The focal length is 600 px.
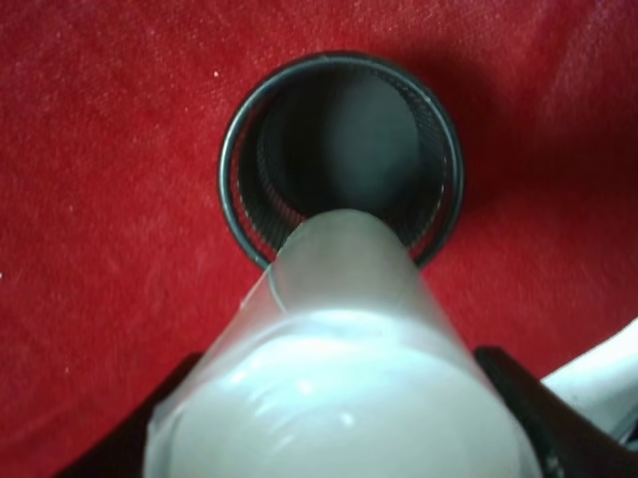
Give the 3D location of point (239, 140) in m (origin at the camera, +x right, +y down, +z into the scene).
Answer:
(-0.031, -0.037, 0.219)

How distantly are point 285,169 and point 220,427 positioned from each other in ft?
0.746

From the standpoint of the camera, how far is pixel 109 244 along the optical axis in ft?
1.068

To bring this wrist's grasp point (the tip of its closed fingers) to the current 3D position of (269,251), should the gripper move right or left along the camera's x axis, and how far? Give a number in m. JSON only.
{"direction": "left", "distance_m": 0.024}

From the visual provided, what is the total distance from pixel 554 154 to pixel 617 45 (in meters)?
0.058

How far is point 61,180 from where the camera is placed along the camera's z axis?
317 millimetres

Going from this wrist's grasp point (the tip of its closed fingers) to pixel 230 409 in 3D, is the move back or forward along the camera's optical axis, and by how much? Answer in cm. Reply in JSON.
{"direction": "back", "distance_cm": 4.5}

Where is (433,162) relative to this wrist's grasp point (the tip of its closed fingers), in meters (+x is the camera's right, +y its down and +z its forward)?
(0.041, -0.063, 0.125)

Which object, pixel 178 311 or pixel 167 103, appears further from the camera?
pixel 178 311

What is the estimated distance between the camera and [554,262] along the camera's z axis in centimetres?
32.2

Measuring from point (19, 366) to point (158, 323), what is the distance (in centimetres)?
8.6

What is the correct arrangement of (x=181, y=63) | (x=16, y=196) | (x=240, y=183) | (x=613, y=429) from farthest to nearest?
1. (x=613, y=429)
2. (x=16, y=196)
3. (x=181, y=63)
4. (x=240, y=183)

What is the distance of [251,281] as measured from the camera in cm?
32.9

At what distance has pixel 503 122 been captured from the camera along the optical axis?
0.302 m

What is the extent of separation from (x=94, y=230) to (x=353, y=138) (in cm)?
14.6

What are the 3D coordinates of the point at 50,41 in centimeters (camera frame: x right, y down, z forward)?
(-13.4, -9.8, 29.7)

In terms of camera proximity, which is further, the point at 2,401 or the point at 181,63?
the point at 2,401

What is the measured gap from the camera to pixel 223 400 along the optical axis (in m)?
0.079

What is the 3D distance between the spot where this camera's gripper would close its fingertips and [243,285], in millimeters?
212

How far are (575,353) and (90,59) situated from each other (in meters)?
0.297

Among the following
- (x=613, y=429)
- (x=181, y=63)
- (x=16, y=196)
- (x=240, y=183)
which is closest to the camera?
(x=240, y=183)

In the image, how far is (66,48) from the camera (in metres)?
0.298

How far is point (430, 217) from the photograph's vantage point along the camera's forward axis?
23.5 centimetres

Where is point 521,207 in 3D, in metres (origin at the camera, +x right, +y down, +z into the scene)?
(0.102, -0.018, 0.314)

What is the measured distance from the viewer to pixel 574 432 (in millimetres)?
87

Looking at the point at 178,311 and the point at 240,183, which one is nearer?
the point at 240,183

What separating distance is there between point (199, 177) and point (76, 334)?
0.116 m
